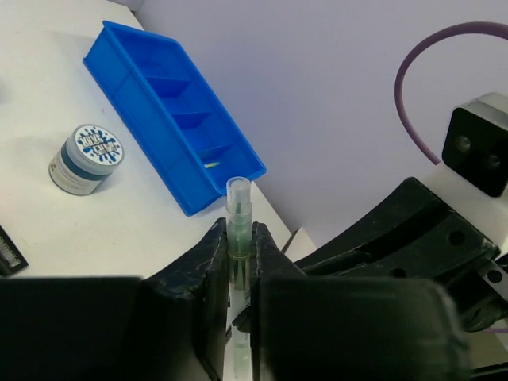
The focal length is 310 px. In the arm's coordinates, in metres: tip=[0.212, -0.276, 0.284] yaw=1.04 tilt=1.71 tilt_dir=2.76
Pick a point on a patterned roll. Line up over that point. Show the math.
Patterned roll: at (84, 157)
Spot straight below the gripper: (23, 380)
Gap right in the picture: about -0.072 m (measured parallel to the ground, though from here the point appears right of the landing spot)
Gap up in the picture: about 0.193 m
Picture right, in the arm's axes = (cos(yaw), sin(yaw)) = (cos(1.04), sin(1.04)) = (0.506, 0.862)
Picture up, in the arm's axes = (-sin(yaw), cos(yaw)) = (-0.862, 0.506)
Move = gap right * picture right + gap up * picture up = -0.072 * (0.506, 0.862) + 0.193 * (-0.862, 0.506) = (-0.203, 0.036) m
Goal = tip + move = (0.212, -0.276) + (-0.203, 0.036) = (0.009, -0.240) m
Length of the move = sqrt((-0.203)^2 + 0.036^2) = 0.206 m
Lined up to begin with (within 0.02 m)? 0.206 >= 0.02, so no
